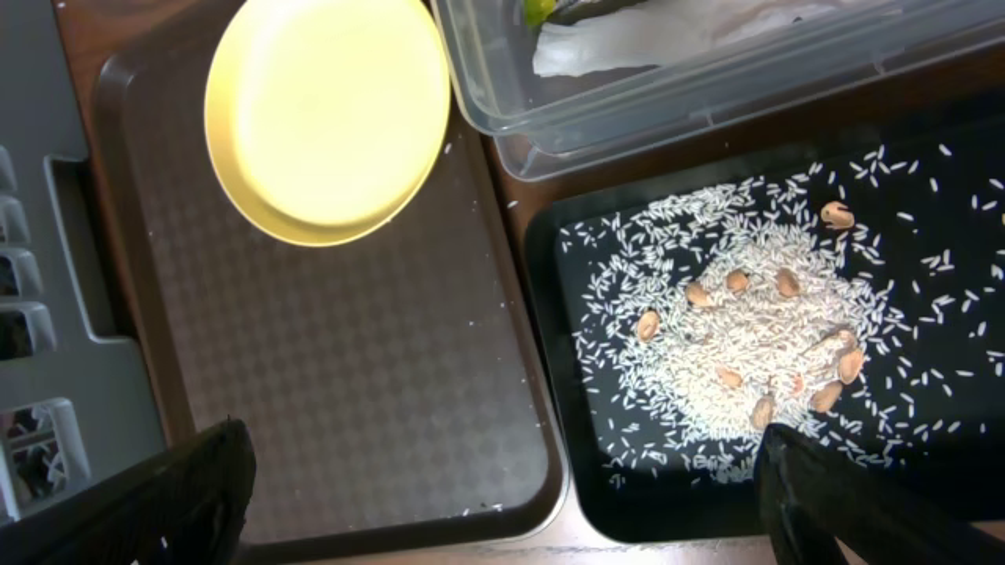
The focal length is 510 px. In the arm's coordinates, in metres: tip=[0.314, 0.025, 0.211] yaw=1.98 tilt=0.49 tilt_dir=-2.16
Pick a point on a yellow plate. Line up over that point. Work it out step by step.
Yellow plate: pixel (330, 85)
Where the gripper would land: (602, 333)
Offset right in the picture ≈ -0.184 m
Offset up in the picture ≈ 0.163 m
Picture right, in the arm's axes = (cos(yaw), sin(yaw)) = (cos(1.98), sin(1.98)) = (-0.398, 0.917)
Picture up, in the arm's axes = (-sin(yaw), cos(yaw)) = (-0.917, -0.398)
Move = offset right · picture right + offset up · picture up = -0.184 · (-0.398, 0.917) + 0.163 · (-0.917, -0.398) = (-0.076, -0.234) m
New position = tip + move = (0.314, 0.025) + (-0.076, -0.234) = (0.238, -0.209) m
Distance to move = √((-0.076)² + (-0.234)²) = 0.246 m
Lined up before moving (within 0.02 m)? 0.246 ≥ 0.02, so no
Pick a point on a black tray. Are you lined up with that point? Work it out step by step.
Black tray: pixel (661, 509)
Where the gripper would land: (602, 333)
Offset right in the picture ≈ 0.036 m
Offset up in the picture ≈ -0.101 m
Picture right, in the arm's axes = (cos(yaw), sin(yaw)) = (cos(1.98), sin(1.98)) = (-0.398, 0.917)
Picture up, in the arm's axes = (-sin(yaw), cos(yaw)) = (-0.917, -0.398)
Move = offset right · picture right + offset up · picture up = 0.036 · (-0.398, 0.917) + (-0.101) · (-0.917, -0.398) = (0.078, 0.073) m
New position = tip + move = (0.314, 0.025) + (0.078, 0.073) = (0.392, 0.098) m
Distance to move = √(0.078² + 0.073²) = 0.107 m
Lined up (within 0.02 m)? 0.107 ≥ 0.02, so no
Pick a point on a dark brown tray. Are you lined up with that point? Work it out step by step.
Dark brown tray: pixel (354, 344)
Where the gripper would land: (602, 333)
Offset right in the picture ≈ -0.168 m
Offset up in the picture ≈ -0.015 m
Picture right, in the arm's axes = (cos(yaw), sin(yaw)) = (cos(1.98), sin(1.98)) = (-0.398, 0.917)
Picture up, in the arm's axes = (-sin(yaw), cos(yaw)) = (-0.917, -0.398)
Move = offset right · picture right + offset up · picture up = -0.168 · (-0.398, 0.917) + (-0.015) · (-0.917, -0.398) = (0.081, -0.148) m
New position = tip + move = (0.314, 0.025) + (0.081, -0.148) = (0.395, -0.123) m
Distance to move = √(0.081² + (-0.148)²) = 0.169 m
Lined up (within 0.02 m)? 0.169 ≥ 0.02, so no
